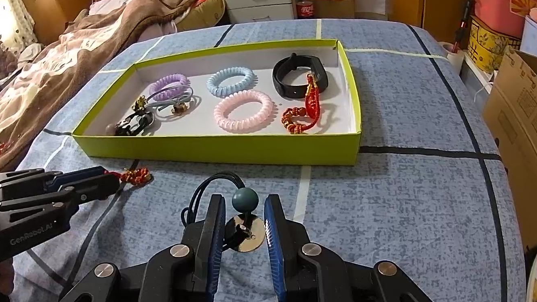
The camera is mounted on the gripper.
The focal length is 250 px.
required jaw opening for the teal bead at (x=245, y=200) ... 0.013m
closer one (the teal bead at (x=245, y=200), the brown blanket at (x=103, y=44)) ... the teal bead
